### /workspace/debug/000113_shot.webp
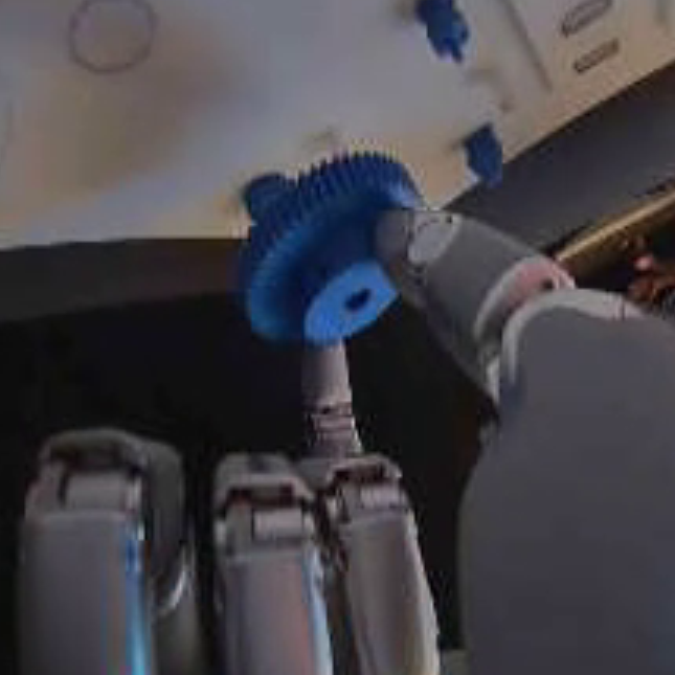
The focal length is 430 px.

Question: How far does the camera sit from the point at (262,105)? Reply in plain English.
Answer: The point at (262,105) is at a depth of 15.8 cm.

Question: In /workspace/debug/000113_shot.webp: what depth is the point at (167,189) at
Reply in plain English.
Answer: Measured from the camera, the point at (167,189) is 17.8 cm away.

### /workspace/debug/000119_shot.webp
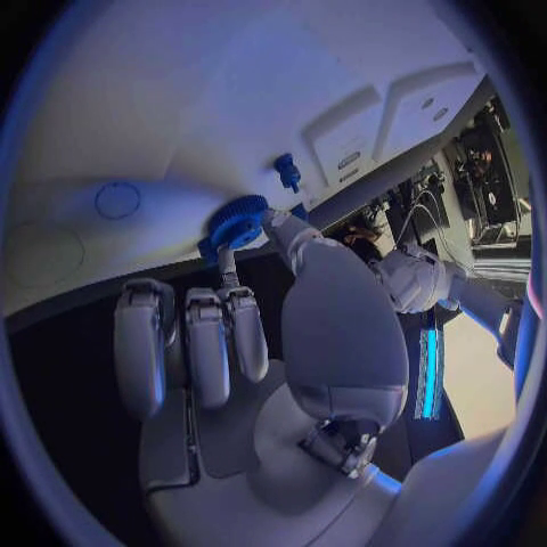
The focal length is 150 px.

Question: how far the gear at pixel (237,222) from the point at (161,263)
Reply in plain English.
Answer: A string stretched from the gear at pixel (237,222) to the point at (161,263) would measure 9.4 cm.

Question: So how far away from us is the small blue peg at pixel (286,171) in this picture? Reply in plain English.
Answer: In camera coordinates, the small blue peg at pixel (286,171) has a depth of 9.7 cm.

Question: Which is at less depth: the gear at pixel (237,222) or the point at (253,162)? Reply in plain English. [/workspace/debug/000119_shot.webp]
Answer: Of the gear at pixel (237,222) and the point at (253,162), nearest the camera position is the point at (253,162).

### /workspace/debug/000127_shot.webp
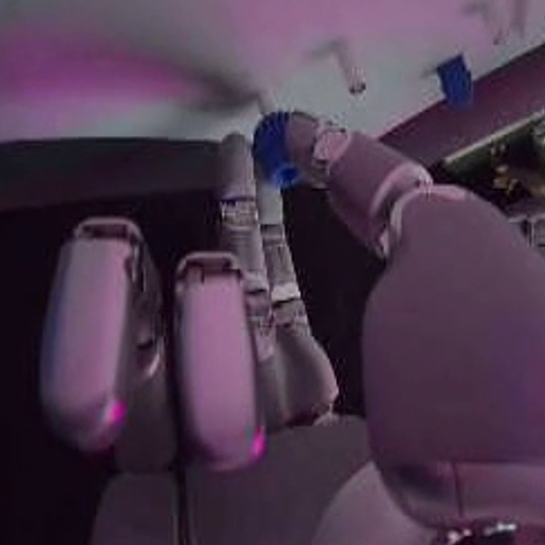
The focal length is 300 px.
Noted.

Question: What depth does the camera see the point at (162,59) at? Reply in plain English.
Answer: The camera depth at the point at (162,59) is 9.4 cm.

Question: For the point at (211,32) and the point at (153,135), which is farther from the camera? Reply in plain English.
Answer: Of the point at (211,32) and the point at (153,135), the more remote from the camera is the point at (153,135).

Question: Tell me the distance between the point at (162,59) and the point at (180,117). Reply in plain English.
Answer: The point at (162,59) and the point at (180,117) sit about 3.8 cm from each other.

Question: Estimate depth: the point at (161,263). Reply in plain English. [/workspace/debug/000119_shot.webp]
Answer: From the look of it, the point at (161,263) is 14.2 cm from the camera.

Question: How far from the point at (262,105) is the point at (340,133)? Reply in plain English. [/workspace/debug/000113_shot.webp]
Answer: The distance separating the point at (340,133) and the point at (262,105) is roughly 4.6 cm.

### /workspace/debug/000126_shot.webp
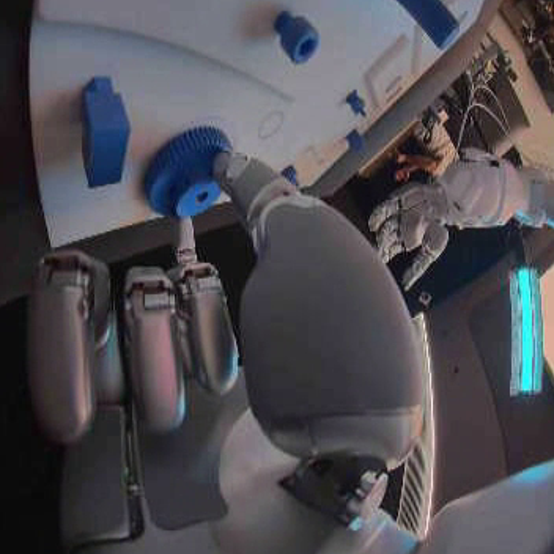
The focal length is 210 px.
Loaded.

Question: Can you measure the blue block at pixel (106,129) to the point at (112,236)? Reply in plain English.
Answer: distance from the blue block at pixel (106,129) to the point at (112,236) is roughly 13.1 cm

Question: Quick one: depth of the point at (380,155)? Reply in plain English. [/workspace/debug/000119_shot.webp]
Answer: The camera depth at the point at (380,155) is 13.3 cm.

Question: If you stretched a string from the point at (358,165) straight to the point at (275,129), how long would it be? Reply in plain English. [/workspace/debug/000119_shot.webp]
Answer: The segment joining the point at (358,165) and the point at (275,129) has a length of 12.6 cm.

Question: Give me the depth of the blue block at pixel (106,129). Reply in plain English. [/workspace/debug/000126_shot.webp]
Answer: The distance between the lens and the blue block at pixel (106,129) is 4.1 cm.

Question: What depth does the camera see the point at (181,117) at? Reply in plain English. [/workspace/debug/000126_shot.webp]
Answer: The point at (181,117) has a depth from the camera of 8.6 cm.

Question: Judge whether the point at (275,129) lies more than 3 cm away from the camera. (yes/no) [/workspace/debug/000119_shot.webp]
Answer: Yes

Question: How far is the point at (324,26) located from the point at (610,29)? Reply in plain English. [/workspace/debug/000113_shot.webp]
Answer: The point at (324,26) and the point at (610,29) are 13.2 cm apart.

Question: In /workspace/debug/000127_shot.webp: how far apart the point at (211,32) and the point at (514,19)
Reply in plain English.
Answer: The vector from the point at (211,32) to the point at (514,19) has a length of 16.8 cm.

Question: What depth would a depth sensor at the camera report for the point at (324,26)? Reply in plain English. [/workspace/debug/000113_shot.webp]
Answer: The point at (324,26) appears at a camera distance of 13.4 cm.

